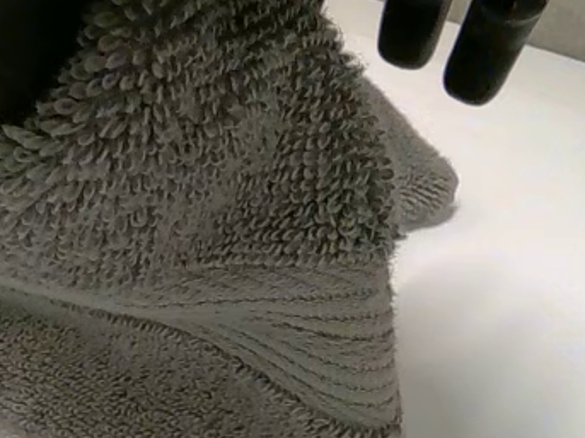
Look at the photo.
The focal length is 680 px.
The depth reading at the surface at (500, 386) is 29 cm.
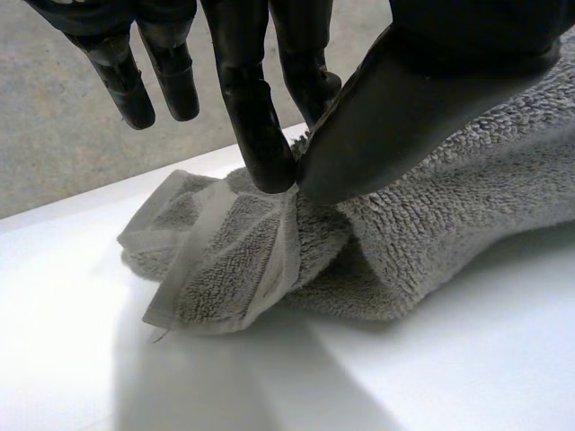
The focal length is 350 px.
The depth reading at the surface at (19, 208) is 58 cm.
